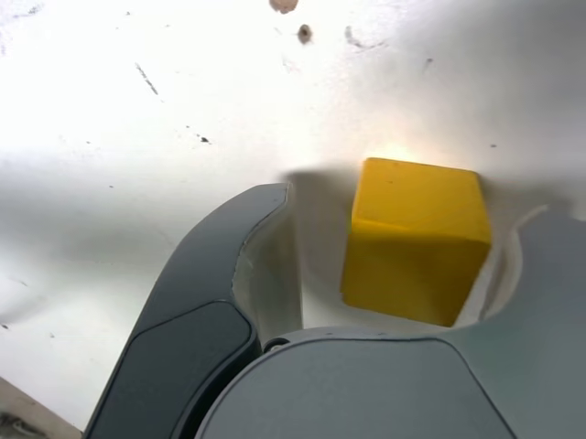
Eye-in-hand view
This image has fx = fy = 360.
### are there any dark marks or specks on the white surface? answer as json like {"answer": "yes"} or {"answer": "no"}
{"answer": "yes"}

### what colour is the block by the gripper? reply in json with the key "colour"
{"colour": "yellow"}

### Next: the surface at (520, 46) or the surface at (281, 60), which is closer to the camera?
The surface at (520, 46).

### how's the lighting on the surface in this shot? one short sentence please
it's bright and washed out in places, with softer shadows around the gripper.

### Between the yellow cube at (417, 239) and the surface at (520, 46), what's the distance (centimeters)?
6 cm.

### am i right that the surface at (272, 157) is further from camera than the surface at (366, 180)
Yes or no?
Yes.

